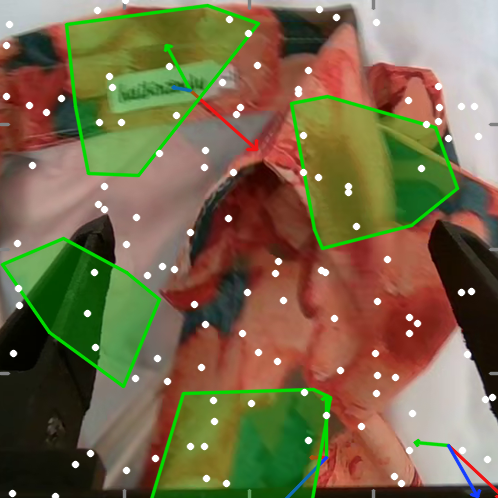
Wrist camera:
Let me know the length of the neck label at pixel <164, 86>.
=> 6.1 cm
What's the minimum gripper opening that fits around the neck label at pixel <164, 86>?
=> 1.7 cm
